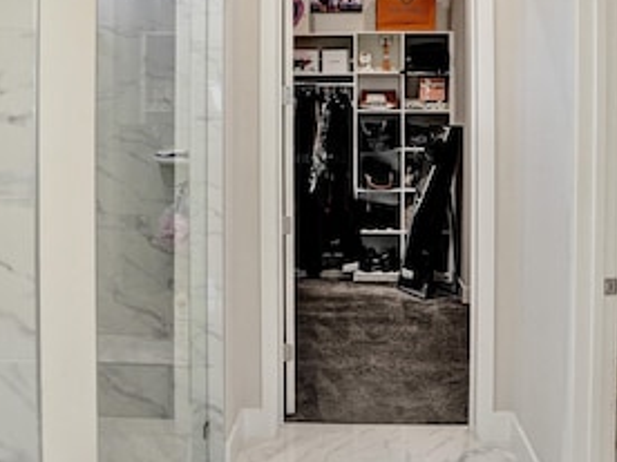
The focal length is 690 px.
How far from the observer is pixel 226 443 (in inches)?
101

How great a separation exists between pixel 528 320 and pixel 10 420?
187 centimetres

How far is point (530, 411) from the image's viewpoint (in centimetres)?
248

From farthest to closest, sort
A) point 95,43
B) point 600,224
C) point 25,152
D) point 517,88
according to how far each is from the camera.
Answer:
point 517,88, point 600,224, point 95,43, point 25,152

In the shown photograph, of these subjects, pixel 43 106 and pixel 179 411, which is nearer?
pixel 43 106

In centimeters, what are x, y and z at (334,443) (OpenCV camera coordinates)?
(10, 81, 281)

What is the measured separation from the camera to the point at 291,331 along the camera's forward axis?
9.72 ft

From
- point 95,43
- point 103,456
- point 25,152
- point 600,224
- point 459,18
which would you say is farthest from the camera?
point 459,18

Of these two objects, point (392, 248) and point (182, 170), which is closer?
point (182, 170)

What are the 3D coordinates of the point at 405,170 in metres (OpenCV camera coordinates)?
(0.77, -0.49, 5.41)

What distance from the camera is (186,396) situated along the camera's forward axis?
226cm

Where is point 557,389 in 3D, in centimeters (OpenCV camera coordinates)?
(75, 47, 215)

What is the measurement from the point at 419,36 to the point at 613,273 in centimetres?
361

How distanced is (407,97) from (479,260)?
112 inches

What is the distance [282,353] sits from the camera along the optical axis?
2.93 m

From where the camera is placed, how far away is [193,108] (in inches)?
86.9

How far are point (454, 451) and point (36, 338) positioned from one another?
2.01 metres

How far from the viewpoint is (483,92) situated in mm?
2631

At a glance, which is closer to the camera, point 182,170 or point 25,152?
point 25,152

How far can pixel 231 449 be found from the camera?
264 centimetres

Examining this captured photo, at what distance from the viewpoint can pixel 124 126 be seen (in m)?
1.61

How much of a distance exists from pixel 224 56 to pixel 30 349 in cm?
148

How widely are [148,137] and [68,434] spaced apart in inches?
32.7
